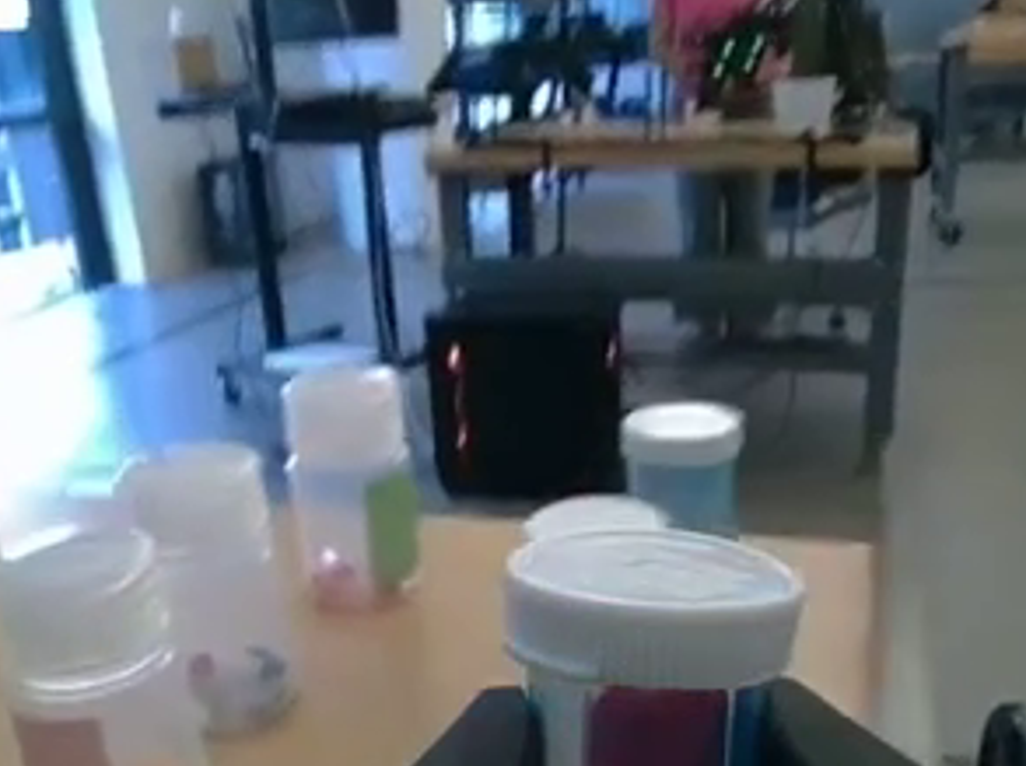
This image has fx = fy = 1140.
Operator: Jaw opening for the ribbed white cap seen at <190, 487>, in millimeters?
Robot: approximately 31mm
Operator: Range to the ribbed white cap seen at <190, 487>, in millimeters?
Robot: approximately 246mm
